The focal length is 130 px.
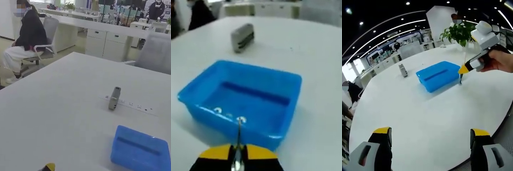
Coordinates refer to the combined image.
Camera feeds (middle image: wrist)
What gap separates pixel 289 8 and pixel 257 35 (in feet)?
6.706

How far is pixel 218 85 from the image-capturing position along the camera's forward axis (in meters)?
0.269

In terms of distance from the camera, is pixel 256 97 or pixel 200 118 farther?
pixel 256 97

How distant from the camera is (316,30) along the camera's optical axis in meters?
0.616

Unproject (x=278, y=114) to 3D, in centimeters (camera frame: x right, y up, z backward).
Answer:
(3.8, -4.8, -21.6)

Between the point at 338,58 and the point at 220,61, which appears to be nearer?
the point at 220,61

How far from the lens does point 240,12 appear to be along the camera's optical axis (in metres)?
2.981

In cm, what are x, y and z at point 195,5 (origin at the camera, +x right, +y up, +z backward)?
(-82.2, 112.8, -147.0)

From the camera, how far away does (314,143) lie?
6.73 inches

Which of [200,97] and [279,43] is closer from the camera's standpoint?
[200,97]

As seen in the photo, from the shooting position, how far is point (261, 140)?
14.9cm

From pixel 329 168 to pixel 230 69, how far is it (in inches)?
9.69

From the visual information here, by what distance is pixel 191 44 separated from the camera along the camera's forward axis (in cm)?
52.4

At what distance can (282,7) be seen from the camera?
2124mm

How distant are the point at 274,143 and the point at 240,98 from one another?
0.121m

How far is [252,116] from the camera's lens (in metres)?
0.215

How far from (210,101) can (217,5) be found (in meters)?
2.153
